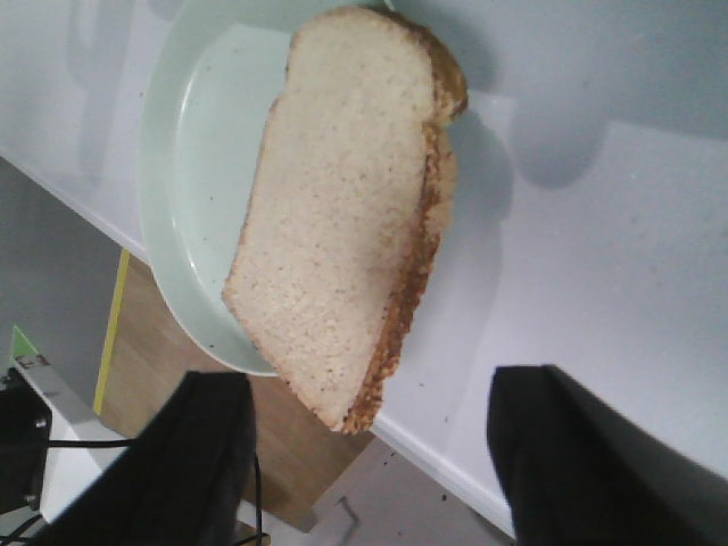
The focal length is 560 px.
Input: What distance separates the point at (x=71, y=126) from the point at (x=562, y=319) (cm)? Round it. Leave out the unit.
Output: 37
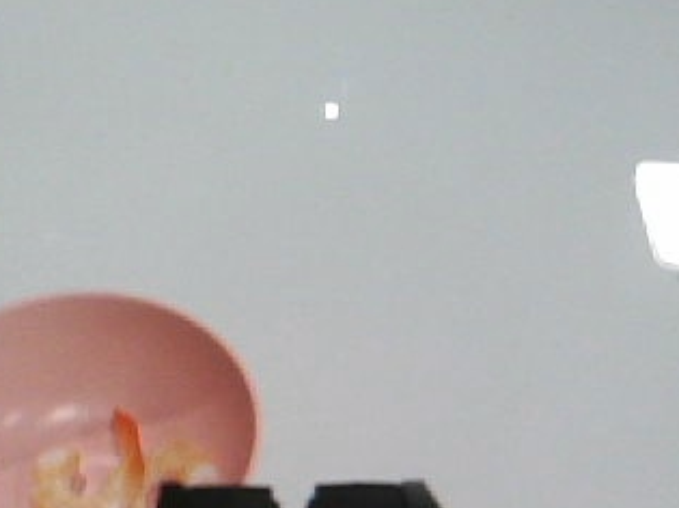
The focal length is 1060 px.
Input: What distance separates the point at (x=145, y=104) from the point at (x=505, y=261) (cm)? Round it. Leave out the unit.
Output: 22
